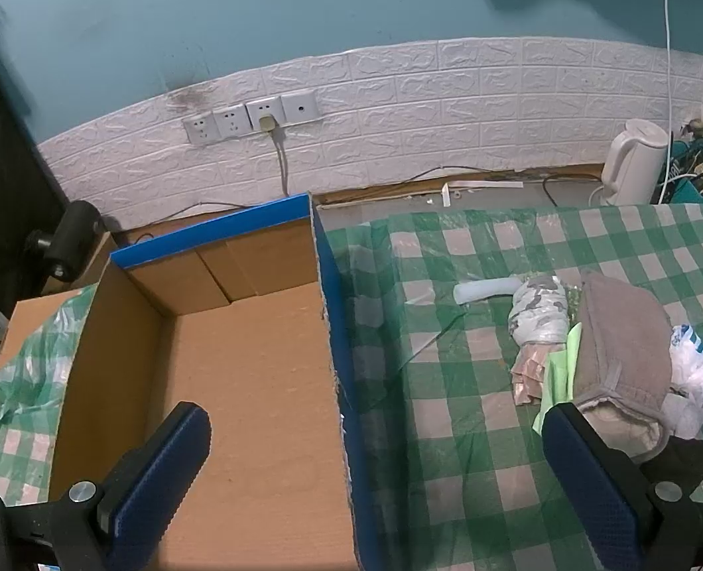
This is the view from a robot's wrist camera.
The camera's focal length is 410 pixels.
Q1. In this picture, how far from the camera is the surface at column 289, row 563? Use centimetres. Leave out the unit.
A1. 26.1

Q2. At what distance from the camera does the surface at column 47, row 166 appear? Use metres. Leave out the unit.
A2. 0.936

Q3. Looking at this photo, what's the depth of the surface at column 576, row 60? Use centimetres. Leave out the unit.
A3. 76.2

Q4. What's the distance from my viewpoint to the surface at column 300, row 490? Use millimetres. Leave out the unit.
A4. 301

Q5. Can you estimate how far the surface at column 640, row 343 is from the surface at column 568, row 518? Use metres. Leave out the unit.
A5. 0.160

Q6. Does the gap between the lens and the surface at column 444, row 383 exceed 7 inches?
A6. Yes

